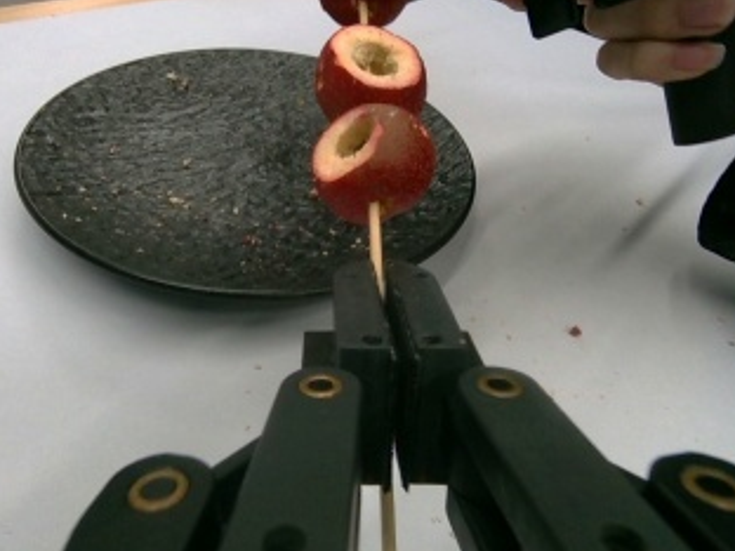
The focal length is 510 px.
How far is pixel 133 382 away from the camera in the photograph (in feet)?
0.540

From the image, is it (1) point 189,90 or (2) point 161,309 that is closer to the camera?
(2) point 161,309

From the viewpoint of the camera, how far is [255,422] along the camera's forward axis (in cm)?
16.4

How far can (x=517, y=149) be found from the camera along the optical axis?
0.320 metres

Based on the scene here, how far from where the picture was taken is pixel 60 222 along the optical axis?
0.584ft

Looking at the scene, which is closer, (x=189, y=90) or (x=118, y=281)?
(x=118, y=281)

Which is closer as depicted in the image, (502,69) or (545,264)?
(545,264)

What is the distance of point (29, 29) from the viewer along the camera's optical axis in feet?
1.102

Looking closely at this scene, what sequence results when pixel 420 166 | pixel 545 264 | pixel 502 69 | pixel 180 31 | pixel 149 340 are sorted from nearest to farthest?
pixel 420 166, pixel 149 340, pixel 545 264, pixel 180 31, pixel 502 69

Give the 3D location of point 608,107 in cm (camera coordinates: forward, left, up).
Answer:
(38.5, -17.4, 12.3)

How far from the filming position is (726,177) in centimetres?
24.2

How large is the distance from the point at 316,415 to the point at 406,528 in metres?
0.100

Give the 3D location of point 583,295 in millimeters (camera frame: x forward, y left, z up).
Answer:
(233, -94, -9)

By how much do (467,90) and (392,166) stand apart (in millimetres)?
294

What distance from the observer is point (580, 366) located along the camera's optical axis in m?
0.203

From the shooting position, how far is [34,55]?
0.313 m

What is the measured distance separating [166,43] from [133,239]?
232 mm

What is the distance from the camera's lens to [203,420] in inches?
6.32

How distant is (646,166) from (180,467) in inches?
13.52

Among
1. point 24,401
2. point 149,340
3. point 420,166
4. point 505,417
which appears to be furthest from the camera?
point 149,340

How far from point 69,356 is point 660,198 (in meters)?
0.308

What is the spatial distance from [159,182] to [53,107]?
68 mm

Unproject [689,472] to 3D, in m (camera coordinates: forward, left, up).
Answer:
(0.060, -0.036, -0.022)
